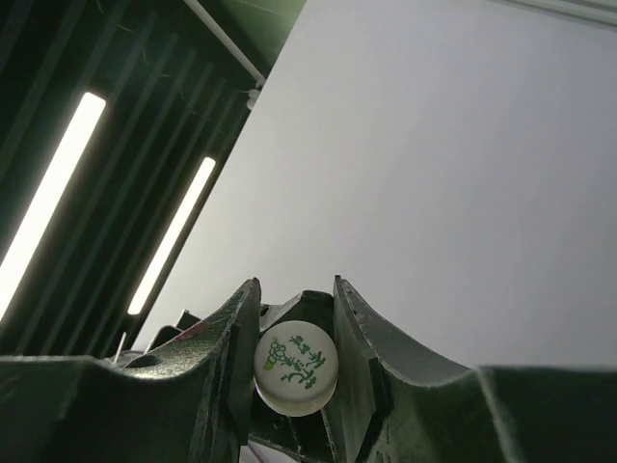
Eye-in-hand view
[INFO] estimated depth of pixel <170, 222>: 2201 millimeters.
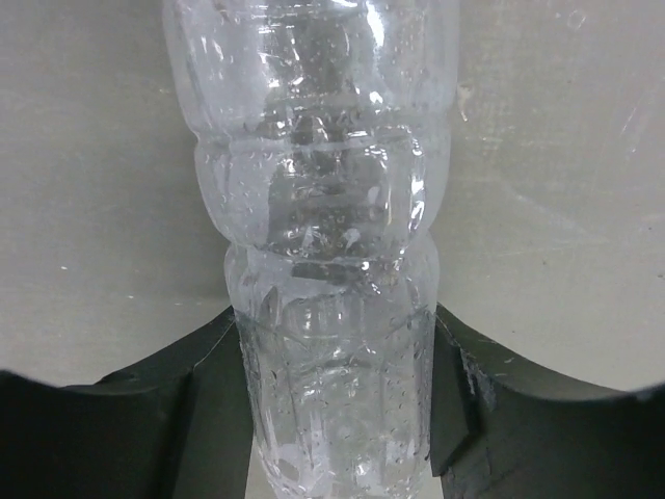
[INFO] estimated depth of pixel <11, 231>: 154 millimeters.
